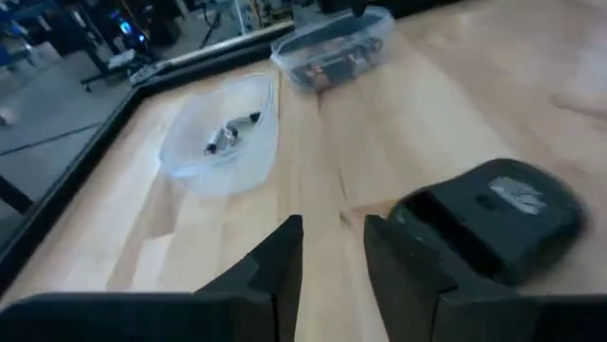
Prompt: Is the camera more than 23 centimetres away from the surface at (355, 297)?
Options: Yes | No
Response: No

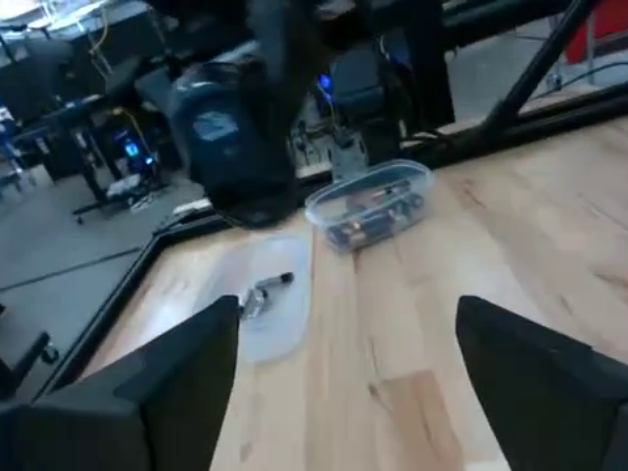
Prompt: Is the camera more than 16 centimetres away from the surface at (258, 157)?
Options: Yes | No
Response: Yes

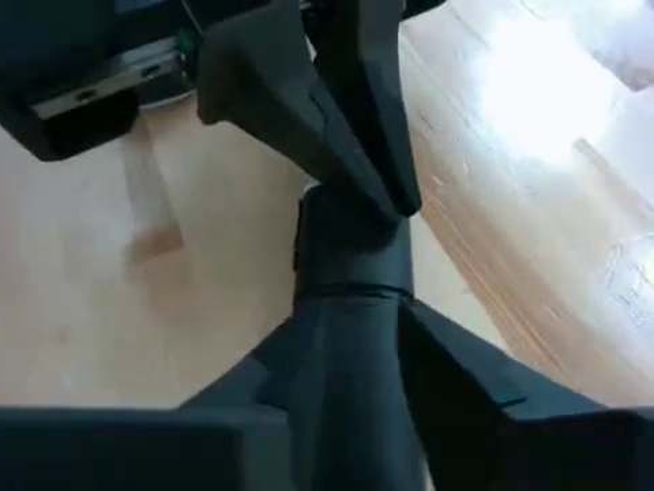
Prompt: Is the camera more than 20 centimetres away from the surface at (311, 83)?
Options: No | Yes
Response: No

